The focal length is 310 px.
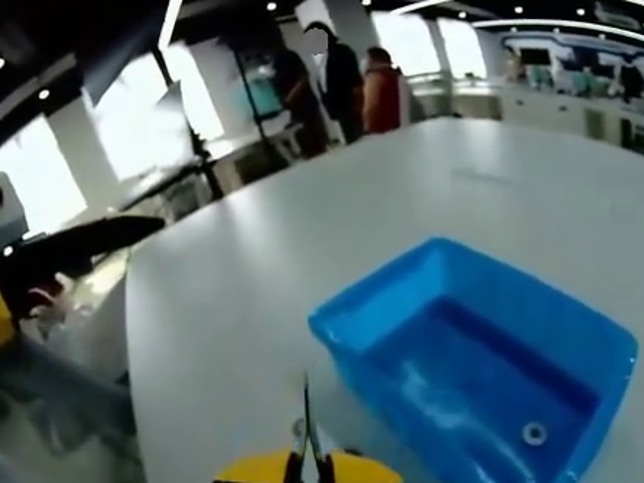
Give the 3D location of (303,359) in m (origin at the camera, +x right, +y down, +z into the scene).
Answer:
(-0.014, 0.090, 0.224)

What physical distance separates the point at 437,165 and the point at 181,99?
2.133 feet

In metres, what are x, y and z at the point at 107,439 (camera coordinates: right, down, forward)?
(-0.185, 0.159, 0.175)

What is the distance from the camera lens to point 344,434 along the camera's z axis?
6.27 inches

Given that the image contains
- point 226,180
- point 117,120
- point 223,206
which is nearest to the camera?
point 223,206

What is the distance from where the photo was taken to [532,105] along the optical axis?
180.8 cm

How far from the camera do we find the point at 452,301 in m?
0.225

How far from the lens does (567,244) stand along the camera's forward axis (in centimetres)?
26.0

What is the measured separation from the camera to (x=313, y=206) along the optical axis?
51.4 cm

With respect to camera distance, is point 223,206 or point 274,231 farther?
point 223,206

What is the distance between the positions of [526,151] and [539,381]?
0.605 metres

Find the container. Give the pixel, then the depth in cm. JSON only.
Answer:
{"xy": [478, 364], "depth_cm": 17.4}

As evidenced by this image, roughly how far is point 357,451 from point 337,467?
0.089 meters

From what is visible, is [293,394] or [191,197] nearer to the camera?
[293,394]

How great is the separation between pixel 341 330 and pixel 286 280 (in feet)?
0.493

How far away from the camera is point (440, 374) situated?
17.7 centimetres

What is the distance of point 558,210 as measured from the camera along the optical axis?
32.2 cm

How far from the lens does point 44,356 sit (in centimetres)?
16.9

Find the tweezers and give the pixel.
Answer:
(305,422)
